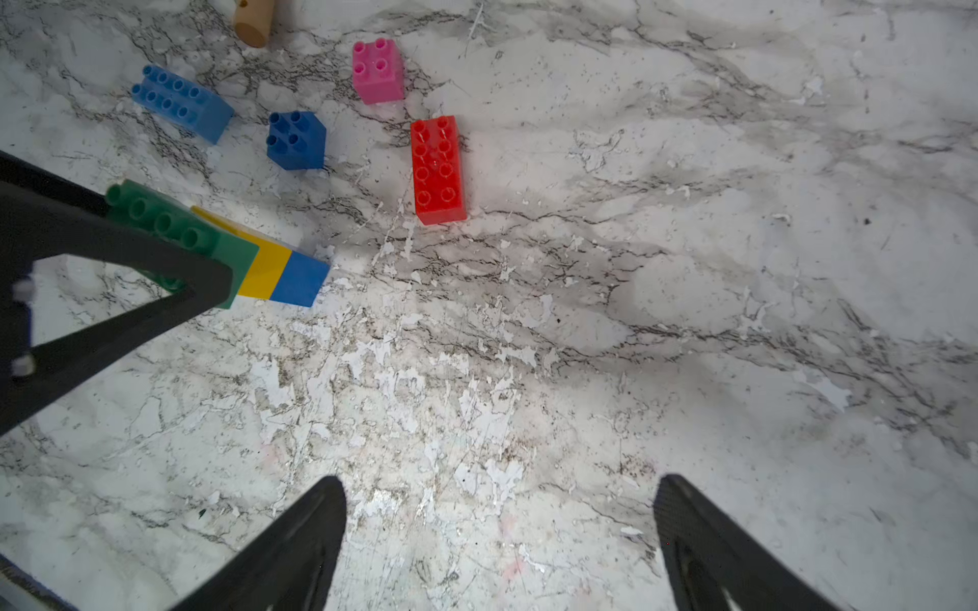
Work out how far left or right the green brick @ 140,209 is from the claw.
A: right: 151 mm
B: left: 151 mm
Answer: B
In this image, is the yellow brick @ 263,276 less than 83 mm from the tips of the fingers?
A: Yes
B: No
Answer: B
How far do you have to raise or lower the gripper, in its own frame, to point straight at the green brick @ 140,209?
A: down: 56 mm
B: up: 56 mm
Answer: B
How far does the hand have to reach forward to get level with the green brick @ 140,209?
A: 229 mm
B: 138 mm
C: 84 mm
Answer: C
